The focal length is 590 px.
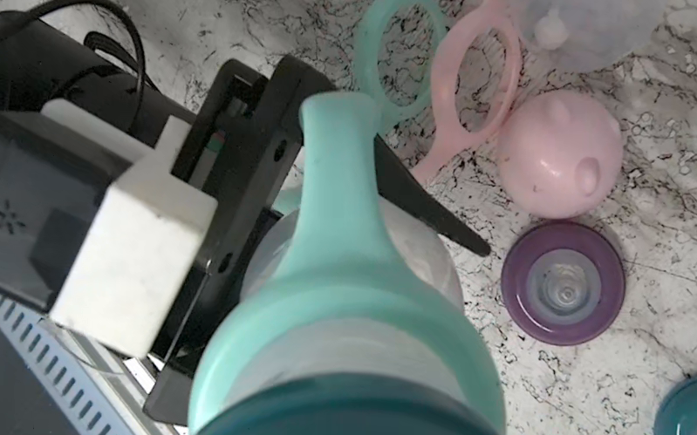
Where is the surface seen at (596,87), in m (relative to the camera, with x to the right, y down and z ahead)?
(0.144, -0.069, 0.345)

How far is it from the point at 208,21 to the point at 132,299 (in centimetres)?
33.4

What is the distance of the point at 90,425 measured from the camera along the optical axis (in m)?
0.443

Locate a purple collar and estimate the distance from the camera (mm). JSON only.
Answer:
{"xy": [562, 283], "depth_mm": 326}

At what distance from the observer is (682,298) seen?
13.03 inches

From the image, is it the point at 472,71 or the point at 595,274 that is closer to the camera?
the point at 595,274

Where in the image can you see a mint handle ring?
(338, 249)

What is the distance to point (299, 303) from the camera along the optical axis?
111mm

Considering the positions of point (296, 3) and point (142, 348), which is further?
point (296, 3)

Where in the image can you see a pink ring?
[474, 52]

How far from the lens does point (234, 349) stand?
0.112 metres

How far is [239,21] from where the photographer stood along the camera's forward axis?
16.14 inches

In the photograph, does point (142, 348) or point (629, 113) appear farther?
point (629, 113)

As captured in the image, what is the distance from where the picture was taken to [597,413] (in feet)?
1.126

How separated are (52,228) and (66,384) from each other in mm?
389

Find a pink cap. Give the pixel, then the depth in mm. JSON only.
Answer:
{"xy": [558, 154], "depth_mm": 301}

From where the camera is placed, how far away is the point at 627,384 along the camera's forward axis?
339mm

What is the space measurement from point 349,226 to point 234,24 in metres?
0.322

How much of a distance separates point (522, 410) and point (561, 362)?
1.45 inches

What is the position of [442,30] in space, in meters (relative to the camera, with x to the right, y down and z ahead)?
(0.057, -0.105, 0.361)

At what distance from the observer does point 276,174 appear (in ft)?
0.645
